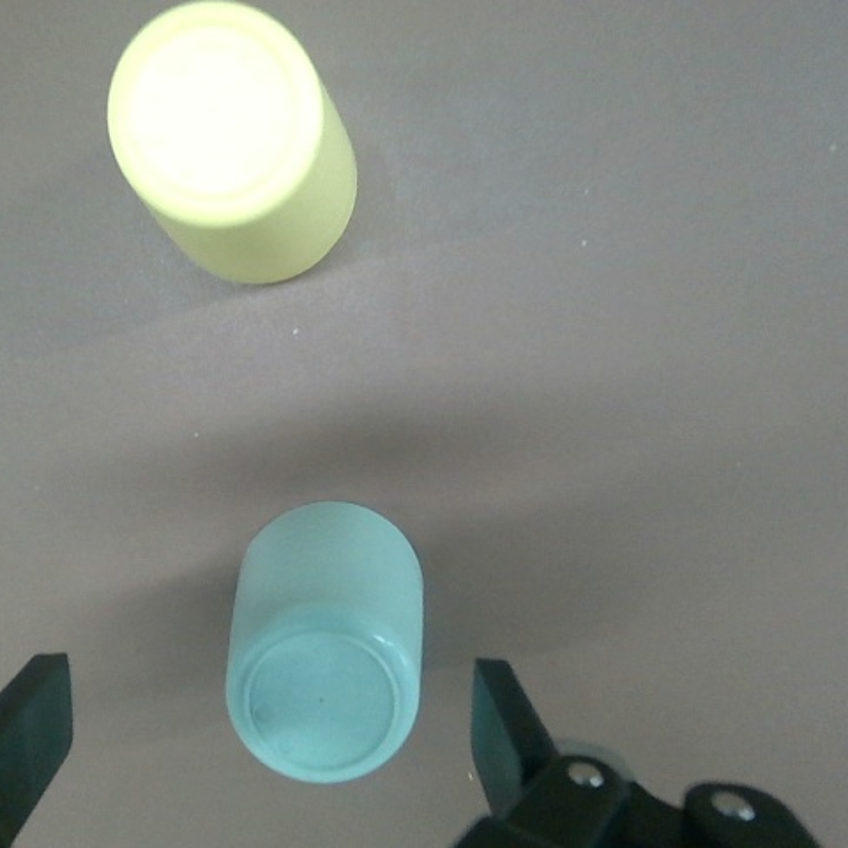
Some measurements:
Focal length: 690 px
Tell me whether the jaws would still fall short of the mint cup near (x=324, y=663) once pushed 2 in along their axis.
=> Nope.
Identify whether the mint cup near (x=324, y=663) is left or right of the gripper in the image.
=> Right.
